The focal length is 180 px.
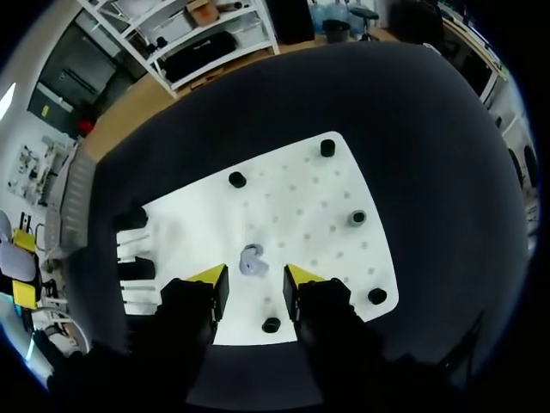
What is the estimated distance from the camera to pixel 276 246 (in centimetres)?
13.6

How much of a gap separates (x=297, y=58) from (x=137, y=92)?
128.35 inches

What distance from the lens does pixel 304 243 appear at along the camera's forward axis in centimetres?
13.1

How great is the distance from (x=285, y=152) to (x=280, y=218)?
0.058m

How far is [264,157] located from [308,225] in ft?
0.238

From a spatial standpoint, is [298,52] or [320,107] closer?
[320,107]

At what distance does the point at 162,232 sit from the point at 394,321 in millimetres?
235

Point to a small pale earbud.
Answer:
[253, 259]

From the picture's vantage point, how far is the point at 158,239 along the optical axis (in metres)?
0.169

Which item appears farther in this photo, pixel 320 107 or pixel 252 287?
pixel 320 107

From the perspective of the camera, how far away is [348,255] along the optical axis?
119mm

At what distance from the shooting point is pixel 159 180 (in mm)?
201

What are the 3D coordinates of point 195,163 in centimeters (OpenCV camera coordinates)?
(-7.5, -4.2, 18.9)

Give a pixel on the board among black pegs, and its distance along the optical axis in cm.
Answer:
(323, 216), 13.3 cm

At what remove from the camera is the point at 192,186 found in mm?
175

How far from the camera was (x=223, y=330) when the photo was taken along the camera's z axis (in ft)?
0.411

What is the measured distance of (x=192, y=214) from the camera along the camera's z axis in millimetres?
165

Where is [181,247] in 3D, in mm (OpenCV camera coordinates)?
(-78, 44, 158)

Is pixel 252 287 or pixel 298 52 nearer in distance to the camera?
pixel 252 287
